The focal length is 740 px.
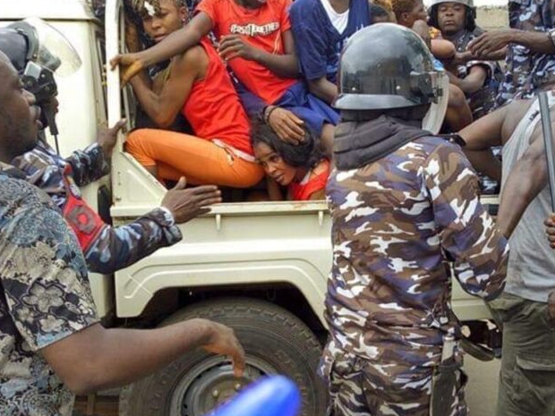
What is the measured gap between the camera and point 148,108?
335cm

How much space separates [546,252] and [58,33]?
2.17m

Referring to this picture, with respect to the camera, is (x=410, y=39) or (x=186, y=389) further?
(x=186, y=389)

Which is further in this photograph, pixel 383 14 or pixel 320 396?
pixel 383 14

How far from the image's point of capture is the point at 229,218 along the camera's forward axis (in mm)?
3082

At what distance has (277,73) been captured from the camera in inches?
140

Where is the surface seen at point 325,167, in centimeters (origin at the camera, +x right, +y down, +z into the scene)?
(22, -18, 334)

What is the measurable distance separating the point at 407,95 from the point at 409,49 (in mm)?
154

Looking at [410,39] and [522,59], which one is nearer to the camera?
[410,39]

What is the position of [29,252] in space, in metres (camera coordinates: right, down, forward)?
(-0.49, 0.09, 1.51)

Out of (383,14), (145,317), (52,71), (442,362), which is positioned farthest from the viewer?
(383,14)

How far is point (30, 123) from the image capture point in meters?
1.67

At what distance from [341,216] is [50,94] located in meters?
1.11

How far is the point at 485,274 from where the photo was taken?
87.0 inches

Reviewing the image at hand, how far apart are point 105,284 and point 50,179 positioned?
37.0 inches

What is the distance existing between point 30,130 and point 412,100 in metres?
1.14

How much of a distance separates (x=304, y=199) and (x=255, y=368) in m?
0.76

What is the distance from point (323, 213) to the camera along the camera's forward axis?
309 cm

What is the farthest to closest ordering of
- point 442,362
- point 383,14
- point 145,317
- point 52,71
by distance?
point 383,14
point 145,317
point 52,71
point 442,362

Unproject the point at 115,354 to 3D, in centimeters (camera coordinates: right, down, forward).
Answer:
(-33, 30, 156)

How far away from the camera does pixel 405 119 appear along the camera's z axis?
7.59 feet

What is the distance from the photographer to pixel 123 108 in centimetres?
331

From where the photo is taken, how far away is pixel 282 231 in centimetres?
311
